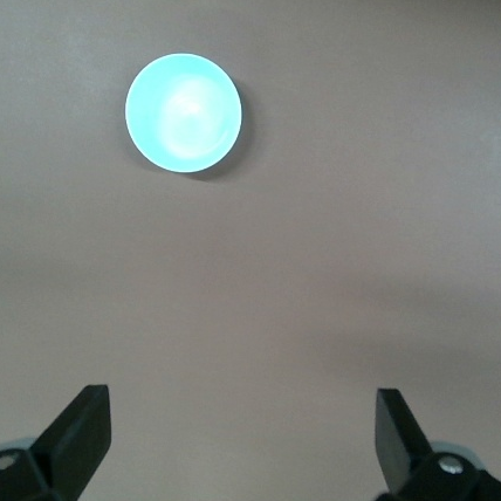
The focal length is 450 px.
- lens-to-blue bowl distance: 50 cm
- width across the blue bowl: 12 cm
